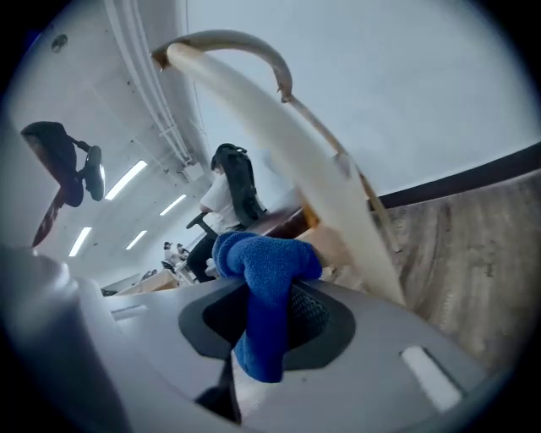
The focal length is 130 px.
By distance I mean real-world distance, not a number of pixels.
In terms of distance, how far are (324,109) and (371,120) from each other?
0.753 feet

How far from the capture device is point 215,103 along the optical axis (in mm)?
1069

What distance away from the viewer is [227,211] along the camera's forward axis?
945mm

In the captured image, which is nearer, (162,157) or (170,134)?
(170,134)

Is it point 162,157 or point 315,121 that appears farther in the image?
point 162,157

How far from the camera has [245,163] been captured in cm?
103.0

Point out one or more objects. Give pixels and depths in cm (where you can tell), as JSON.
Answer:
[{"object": "cloth", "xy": [266, 297], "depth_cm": 8.0}, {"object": "curved leg", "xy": [338, 194]}]

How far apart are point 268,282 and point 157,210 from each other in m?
5.629

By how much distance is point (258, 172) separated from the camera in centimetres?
150.3

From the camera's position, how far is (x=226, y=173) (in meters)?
0.869

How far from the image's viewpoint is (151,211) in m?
3.733

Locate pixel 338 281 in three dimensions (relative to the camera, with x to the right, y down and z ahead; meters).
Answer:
(0.293, 0.287, 0.476)

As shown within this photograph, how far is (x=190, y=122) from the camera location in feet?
6.910

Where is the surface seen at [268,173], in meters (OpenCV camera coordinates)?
(-0.019, -0.434, 1.340)

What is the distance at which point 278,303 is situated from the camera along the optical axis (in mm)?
80

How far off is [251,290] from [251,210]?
905 millimetres

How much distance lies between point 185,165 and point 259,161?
308.8cm

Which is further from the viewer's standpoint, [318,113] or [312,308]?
[318,113]
